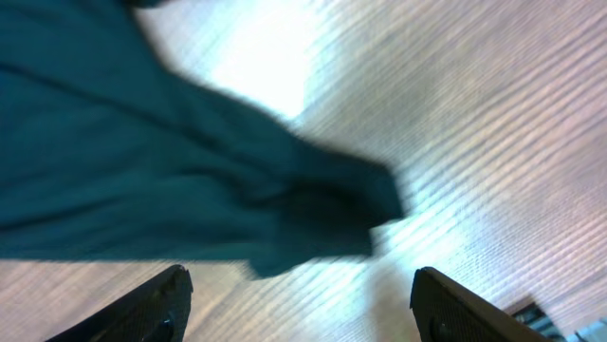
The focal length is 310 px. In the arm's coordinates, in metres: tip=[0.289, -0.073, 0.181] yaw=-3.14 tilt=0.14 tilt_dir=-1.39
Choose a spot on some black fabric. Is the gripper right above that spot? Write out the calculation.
Black fabric: pixel (153, 172)
Going straight down, the gripper lands at: (307, 147)
Offset right in the picture: about -0.145 m
Offset up in the picture: about -0.025 m
Picture right, in the arm's axes = (cos(yaw), sin(yaw)) = (cos(-3.14), sin(-3.14)) = (-1.000, -0.002)
Picture up, in the arm's axes = (-sin(yaw), cos(yaw)) = (0.002, -1.000)
Move = offset right * picture right + offset up * picture up = -0.145 * (-1.000, -0.002) + (-0.025) * (0.002, -1.000) = (0.145, 0.025) m
Goal = tip + move = (0.289, -0.073) + (0.145, 0.025) = (0.434, -0.048) m
Length of the move = sqrt(0.145^2 + 0.025^2) = 0.147 m
Lined up (within 0.02 m)? 0.147 >= 0.02, so no
